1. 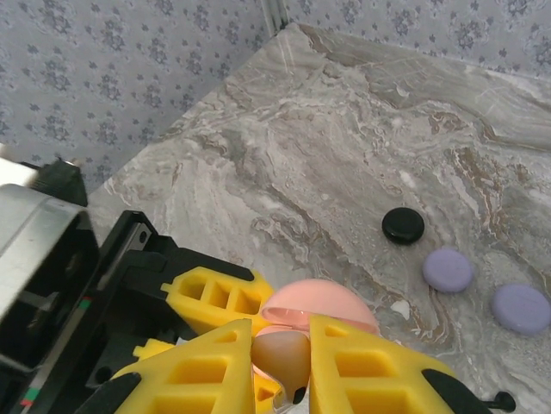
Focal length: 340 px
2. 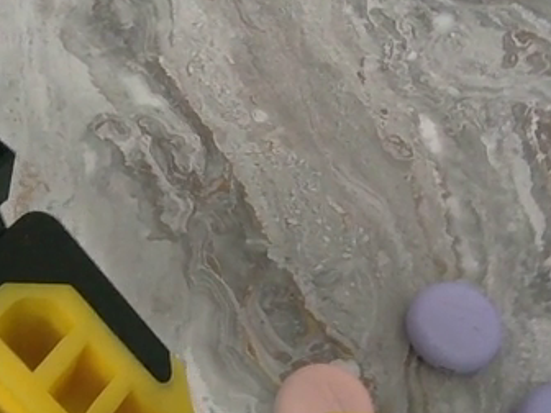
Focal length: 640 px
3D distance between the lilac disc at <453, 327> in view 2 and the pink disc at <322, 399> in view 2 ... 8 centimeters.
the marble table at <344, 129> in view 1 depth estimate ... 54 centimeters.
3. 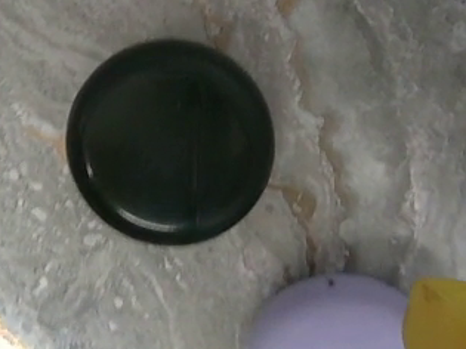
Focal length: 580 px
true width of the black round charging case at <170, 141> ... 5 centimeters.
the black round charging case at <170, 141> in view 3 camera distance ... 13 centimeters.
